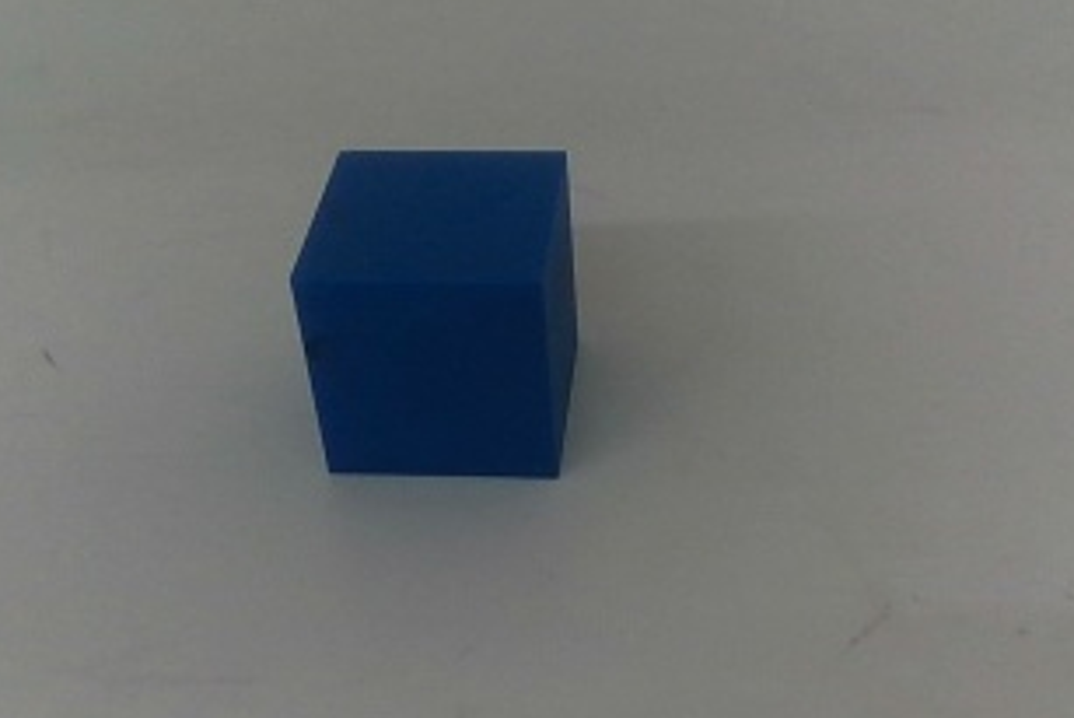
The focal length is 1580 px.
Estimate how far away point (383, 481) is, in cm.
33.7
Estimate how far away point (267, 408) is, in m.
0.360
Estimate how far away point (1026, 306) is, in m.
0.370
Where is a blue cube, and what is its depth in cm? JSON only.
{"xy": [435, 292], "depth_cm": 30.6}
